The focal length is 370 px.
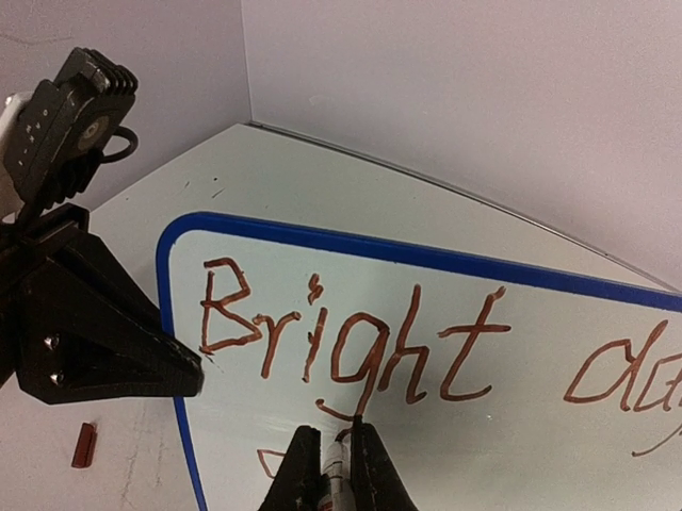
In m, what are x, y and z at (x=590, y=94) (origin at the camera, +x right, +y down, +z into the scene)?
(0.308, -0.196, 0.335)

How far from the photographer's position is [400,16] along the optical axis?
0.417m

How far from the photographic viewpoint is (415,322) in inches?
4.49

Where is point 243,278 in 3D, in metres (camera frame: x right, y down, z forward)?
(-0.031, 0.007, 0.123)

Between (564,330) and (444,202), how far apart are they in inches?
15.67

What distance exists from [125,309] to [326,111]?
534mm

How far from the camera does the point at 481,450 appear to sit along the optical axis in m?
0.122

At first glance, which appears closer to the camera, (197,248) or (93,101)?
(93,101)

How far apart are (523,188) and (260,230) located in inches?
18.33

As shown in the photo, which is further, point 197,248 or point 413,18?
point 413,18

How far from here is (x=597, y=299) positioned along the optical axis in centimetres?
9.7

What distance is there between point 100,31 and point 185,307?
19.06 inches

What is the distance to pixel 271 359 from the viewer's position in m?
0.131

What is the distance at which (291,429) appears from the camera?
0.139 m

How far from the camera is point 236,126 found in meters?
0.656

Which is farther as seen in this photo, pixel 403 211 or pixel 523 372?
pixel 403 211

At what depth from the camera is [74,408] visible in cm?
26.4

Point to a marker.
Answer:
[334,470]
